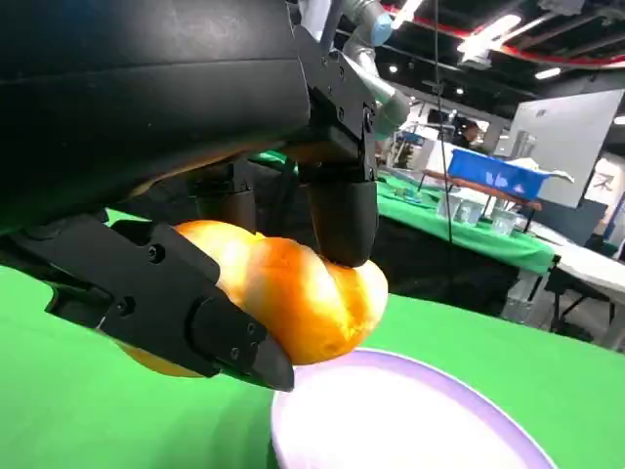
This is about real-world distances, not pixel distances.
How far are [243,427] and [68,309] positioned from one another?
20.5cm

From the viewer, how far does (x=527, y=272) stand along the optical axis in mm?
933

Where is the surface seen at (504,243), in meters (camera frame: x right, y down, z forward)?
(0.441, 0.018, 0.906)

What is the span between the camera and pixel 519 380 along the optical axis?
0.42m

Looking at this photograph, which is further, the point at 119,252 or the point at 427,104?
the point at 427,104

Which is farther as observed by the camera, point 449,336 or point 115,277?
point 449,336

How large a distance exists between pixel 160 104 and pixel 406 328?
1.488 ft

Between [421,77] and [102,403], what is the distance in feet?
19.93

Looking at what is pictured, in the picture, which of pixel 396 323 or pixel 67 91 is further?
pixel 396 323

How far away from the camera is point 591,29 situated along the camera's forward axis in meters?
4.42

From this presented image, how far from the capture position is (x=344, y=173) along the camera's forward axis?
0.438 ft

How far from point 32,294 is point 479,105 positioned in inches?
241.55

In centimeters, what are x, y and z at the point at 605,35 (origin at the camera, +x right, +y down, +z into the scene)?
(331.3, -231.6, 437.7)

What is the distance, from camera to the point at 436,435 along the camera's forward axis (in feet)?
0.94

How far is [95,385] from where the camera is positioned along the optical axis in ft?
0.82

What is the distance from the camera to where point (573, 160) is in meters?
1.21

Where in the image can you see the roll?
(302,293)

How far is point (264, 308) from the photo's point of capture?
122 millimetres
